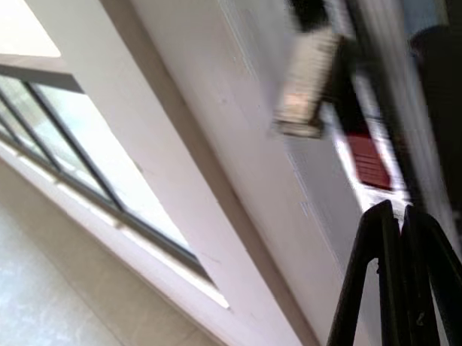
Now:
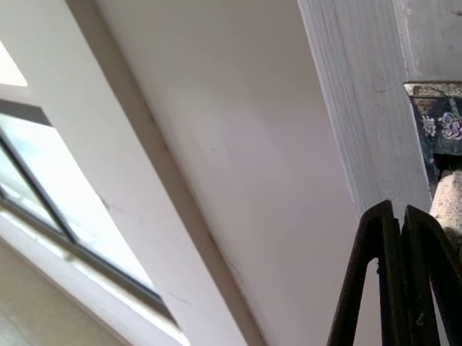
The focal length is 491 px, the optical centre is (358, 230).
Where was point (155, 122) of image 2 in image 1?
[172, 80]
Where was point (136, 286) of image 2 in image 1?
[178, 250]
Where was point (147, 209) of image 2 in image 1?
[174, 169]
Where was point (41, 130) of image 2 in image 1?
[79, 100]
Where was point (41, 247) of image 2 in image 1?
[94, 217]
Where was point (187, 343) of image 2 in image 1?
[226, 304]
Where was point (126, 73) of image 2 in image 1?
[139, 30]
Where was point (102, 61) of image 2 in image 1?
[116, 18]
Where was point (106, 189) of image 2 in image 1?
[137, 153]
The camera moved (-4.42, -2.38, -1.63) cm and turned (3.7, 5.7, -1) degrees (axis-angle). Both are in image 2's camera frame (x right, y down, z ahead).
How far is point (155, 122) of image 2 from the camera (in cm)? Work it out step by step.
In image 1: (172, 80)
Lens distortion: small
Without the rotation = (172, 80) rotated by (-3.7, -5.7, 1) degrees = (120, 105)
Disparity in x = 120 - 155 = -35 px
Pixels from centre = 120 - 358 = -238 px
Depth = (focal length * move right - pixels from centre * move ahead) / disparity = (491 * (-4.42) - (-238) * (-1.63)) / (-35) = (-2170.22 - 387.94) / (-35) = -2558.16 / (-35) = 73.1 cm
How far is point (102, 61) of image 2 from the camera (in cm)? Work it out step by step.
In image 1: (116, 18)
Lens distortion: small
Without the rotation = (116, 18) rotated by (-3.7, -5.7, 1) degrees = (63, 39)
Disparity in x = 63 - 102 = -39 px
Pixels from centre = 63 - 358 = -295 px
Depth = (focal length * move right - pixels from centre * move ahead) / disparity = (491 * (-4.42) - (-295) * (-1.63)) / (-39) = (-2170.22 - 480.85) / (-39) = -2651.07 / (-39) = 68.0 cm
